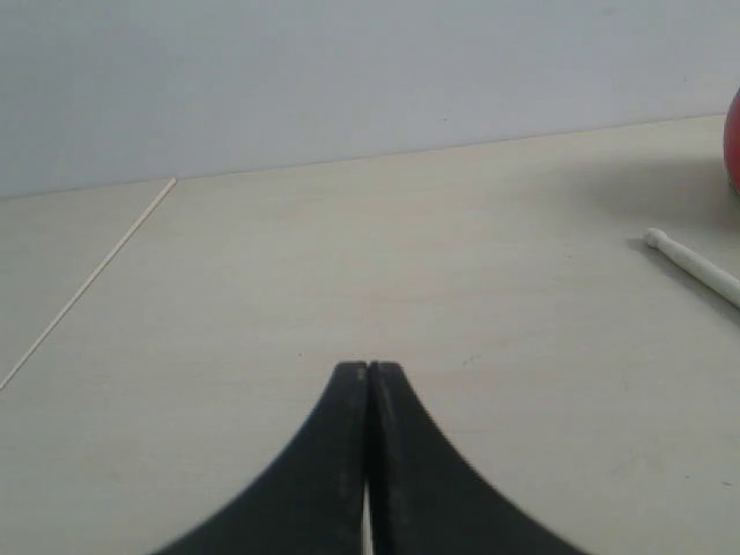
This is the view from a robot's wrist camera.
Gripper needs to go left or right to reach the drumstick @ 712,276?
Right, no doubt.
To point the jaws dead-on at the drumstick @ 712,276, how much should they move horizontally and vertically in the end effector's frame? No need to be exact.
Move the gripper 24 cm right and 8 cm down.
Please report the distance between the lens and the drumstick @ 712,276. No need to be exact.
Somewhere near 40 cm.
